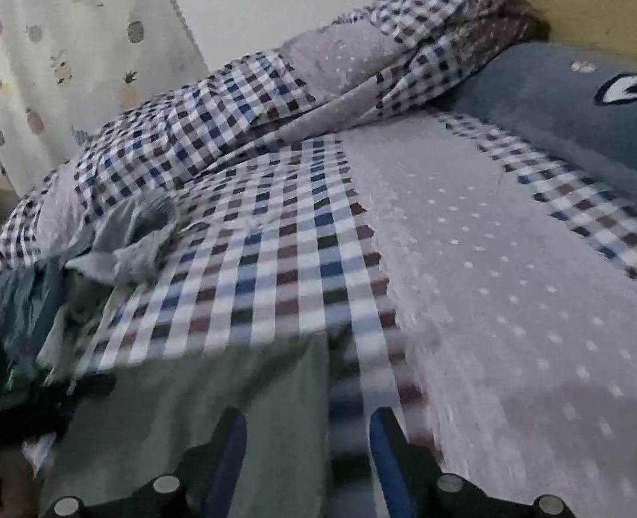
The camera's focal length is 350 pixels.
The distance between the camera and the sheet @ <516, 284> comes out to 0.30 metres.
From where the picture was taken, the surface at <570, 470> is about 0.13 metres away.
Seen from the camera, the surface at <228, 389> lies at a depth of 0.24 metres.
